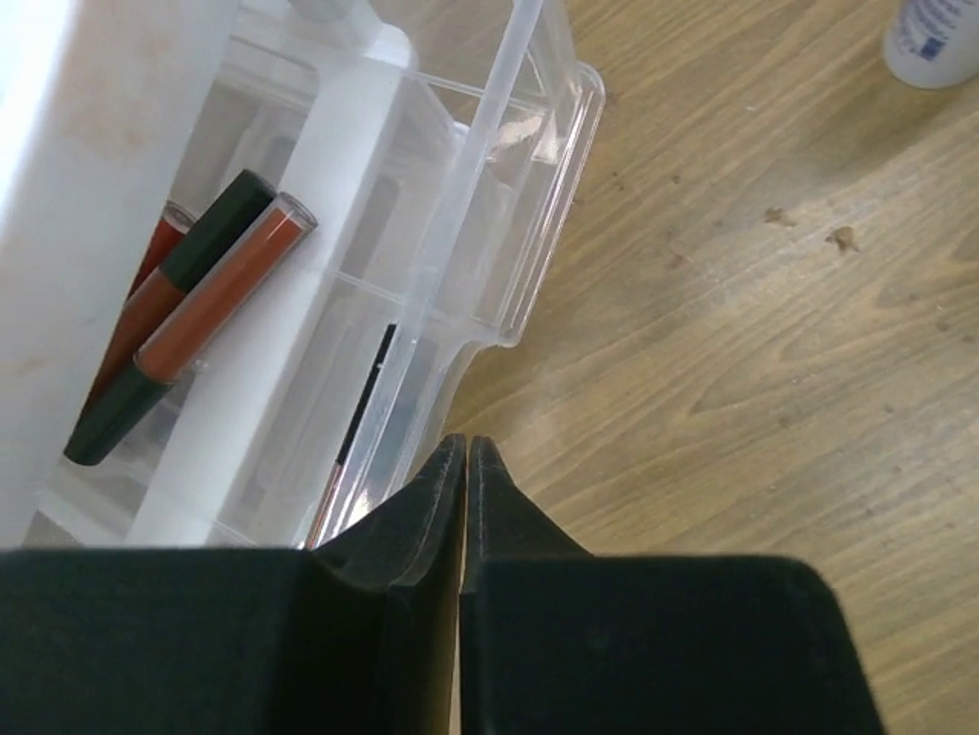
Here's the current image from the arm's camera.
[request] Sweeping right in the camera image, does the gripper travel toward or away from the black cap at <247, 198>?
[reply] away from
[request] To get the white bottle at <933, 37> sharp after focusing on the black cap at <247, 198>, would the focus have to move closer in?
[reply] no
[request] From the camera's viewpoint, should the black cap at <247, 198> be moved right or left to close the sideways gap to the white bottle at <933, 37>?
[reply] right
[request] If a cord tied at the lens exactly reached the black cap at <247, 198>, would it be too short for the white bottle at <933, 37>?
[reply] yes
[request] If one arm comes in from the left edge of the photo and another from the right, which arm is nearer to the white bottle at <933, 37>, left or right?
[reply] right
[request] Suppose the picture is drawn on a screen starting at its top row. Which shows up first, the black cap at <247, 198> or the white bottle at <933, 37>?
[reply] the white bottle
